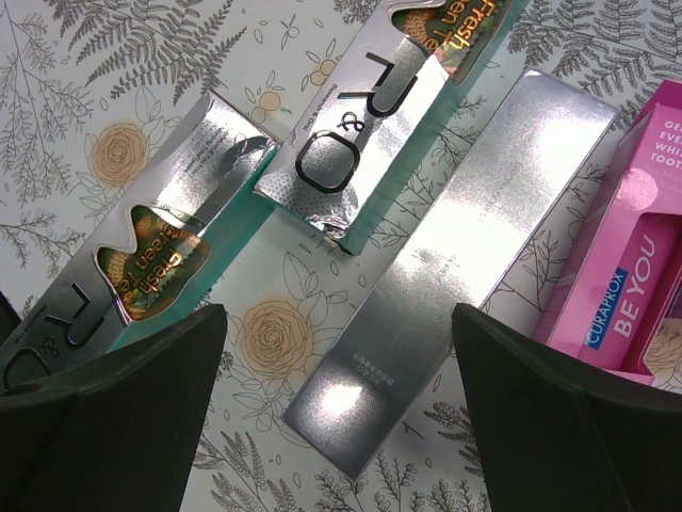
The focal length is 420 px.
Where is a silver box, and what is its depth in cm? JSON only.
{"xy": [548, 125], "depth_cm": 15.3}
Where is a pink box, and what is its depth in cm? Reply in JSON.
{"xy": [621, 272], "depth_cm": 15.6}
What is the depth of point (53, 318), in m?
0.194
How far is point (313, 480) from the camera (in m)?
0.200
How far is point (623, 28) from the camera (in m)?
0.193
